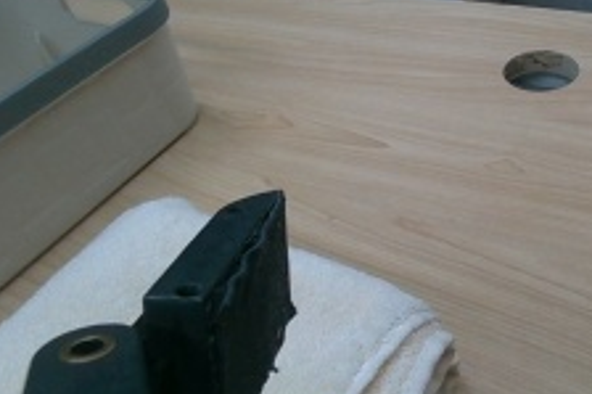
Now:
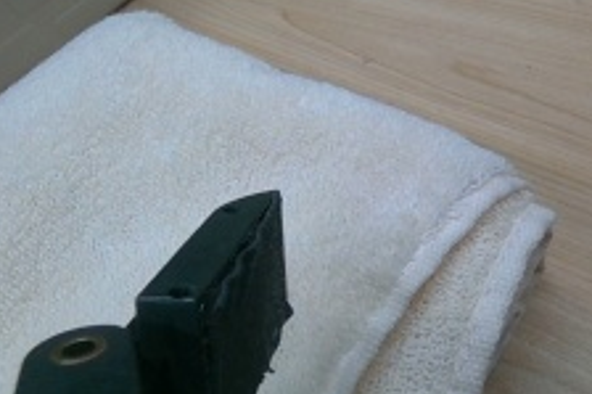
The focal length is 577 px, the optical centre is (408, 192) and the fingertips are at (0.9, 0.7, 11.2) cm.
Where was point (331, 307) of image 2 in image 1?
out of view
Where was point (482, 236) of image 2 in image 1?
[404, 353]
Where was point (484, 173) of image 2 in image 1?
[406, 311]
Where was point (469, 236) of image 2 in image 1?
[395, 354]
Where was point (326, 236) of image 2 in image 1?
[303, 358]
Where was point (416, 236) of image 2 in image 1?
[361, 356]
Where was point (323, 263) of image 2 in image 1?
[302, 376]
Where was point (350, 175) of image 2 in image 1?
[318, 316]
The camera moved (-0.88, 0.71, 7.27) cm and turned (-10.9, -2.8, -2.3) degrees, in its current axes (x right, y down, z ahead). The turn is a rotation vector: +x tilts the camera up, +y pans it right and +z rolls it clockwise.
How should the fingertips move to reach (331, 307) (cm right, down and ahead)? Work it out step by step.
Same point in image 1: out of view, so can't triangulate
Estimated depth: about 11.6 cm
Right of the camera = (x - centre x) * depth / focal length = (331 - 408) * 11.6 / 577 = -1.5 cm
Down from the camera = (y - centre y) * depth / focal length = (307 - 192) * 11.6 / 577 = 2.3 cm
From the fingertips = (right, down, depth) - fingertips = (-1.5, 2.3, 11.6) - (0.9, 0.7, 11.2) = (-2.4, 1.6, 0.4) cm
Between the fingers? maybe
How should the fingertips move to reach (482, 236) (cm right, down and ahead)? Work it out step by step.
Same point in image 1: (404, 353)
Lens distortion: small
Corrected for the turn = (404, 353) rotated by (10.9, 2.8, 2.3) degrees = (428, 240)
Disparity in x = 428 - 482 = -54 px
Pixels from centre = 428 - 408 = 20 px
Depth = (focal length * move right - pixels from centre * move ahead) / disparity = (577 * (-0.88) - 20 * 7.27) / (-54) = (-507.76 - 145.4) / (-54) = -653.16 / (-54) = 12.1 cm
Right of the camera = (x - centre x) * depth / focal length = (482 - 408) * 12.1 / 577 = 1.6 cm
Down from the camera = (y - centre y) * depth / focal length = (236 - 192) * 12.1 / 577 = 0.9 cm
From the fingertips = (right, down, depth) - fingertips = (1.6, 0.9, 12.1) - (0.9, 0.7, 11.2) = (0.7, 0.2, 0.9) cm
Between the fingers? maybe
